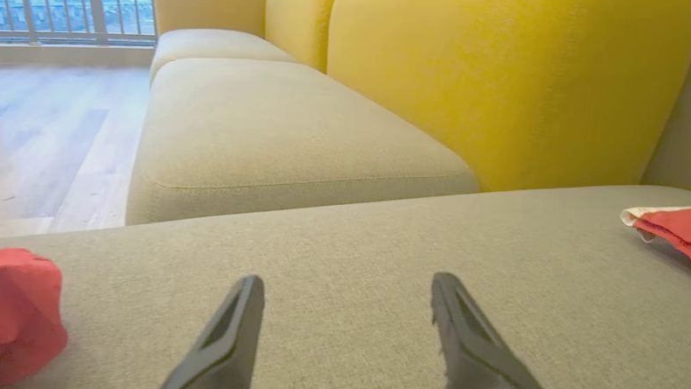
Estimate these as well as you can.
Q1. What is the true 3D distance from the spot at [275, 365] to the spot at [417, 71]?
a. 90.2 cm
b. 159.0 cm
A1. a. 90.2 cm

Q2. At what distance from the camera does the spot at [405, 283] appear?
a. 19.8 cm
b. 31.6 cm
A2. b. 31.6 cm

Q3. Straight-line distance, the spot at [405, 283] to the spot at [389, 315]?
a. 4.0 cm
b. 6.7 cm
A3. a. 4.0 cm

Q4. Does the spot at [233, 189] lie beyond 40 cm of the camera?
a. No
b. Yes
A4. b. Yes

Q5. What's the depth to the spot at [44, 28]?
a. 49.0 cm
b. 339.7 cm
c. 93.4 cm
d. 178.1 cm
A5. b. 339.7 cm

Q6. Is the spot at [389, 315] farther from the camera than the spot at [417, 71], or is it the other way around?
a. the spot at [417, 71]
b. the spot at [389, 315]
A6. a. the spot at [417, 71]

